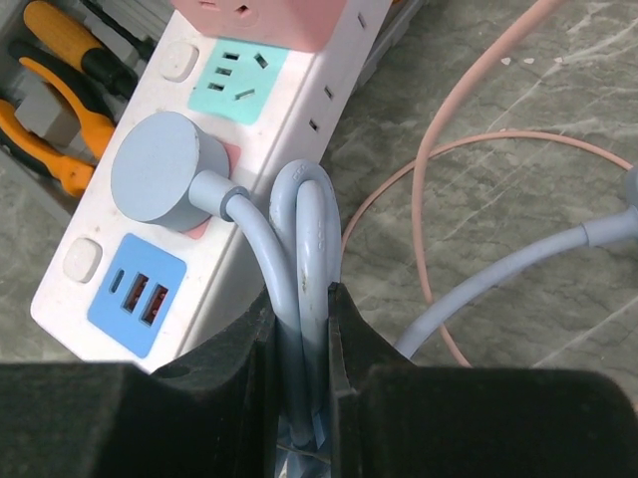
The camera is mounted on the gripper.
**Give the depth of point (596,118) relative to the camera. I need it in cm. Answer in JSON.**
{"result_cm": 20.1}

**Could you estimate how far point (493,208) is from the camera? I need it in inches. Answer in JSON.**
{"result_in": 8.3}

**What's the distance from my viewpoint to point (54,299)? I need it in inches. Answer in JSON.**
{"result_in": 6.4}

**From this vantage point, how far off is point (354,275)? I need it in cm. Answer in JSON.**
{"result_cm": 22.4}

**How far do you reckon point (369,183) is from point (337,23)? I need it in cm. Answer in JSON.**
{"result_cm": 9.2}

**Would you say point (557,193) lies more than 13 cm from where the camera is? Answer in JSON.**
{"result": true}

